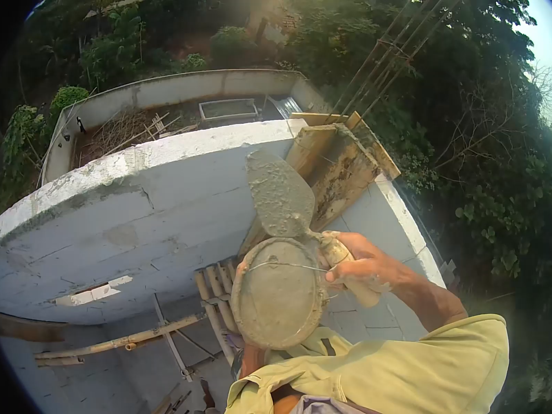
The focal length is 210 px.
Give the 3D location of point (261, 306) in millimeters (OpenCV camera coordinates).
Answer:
(-34, 210, 414)

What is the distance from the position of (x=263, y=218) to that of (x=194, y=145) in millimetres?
262

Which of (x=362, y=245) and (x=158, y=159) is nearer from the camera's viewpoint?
(x=362, y=245)

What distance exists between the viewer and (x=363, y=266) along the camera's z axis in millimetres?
230

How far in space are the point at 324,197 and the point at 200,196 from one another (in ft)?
1.32

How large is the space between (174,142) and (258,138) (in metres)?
0.20

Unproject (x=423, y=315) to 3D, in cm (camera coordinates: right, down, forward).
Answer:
(26.2, 20.1, 27.9)

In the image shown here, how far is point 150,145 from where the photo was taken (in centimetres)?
38.7

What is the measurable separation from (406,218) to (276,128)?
0.43 m

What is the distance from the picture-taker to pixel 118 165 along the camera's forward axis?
34.7 centimetres

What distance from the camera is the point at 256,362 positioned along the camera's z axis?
1.463 feet

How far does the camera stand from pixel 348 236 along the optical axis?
0.899 ft

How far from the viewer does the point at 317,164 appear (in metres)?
0.65

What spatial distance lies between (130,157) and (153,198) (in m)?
0.12

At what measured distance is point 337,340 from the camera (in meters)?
0.53

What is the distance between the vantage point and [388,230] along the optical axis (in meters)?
0.54

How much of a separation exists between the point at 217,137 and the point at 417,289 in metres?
0.48

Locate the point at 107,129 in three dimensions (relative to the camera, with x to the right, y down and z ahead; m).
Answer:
(-6.206, -2.727, 5.506)

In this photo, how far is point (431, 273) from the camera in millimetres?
456
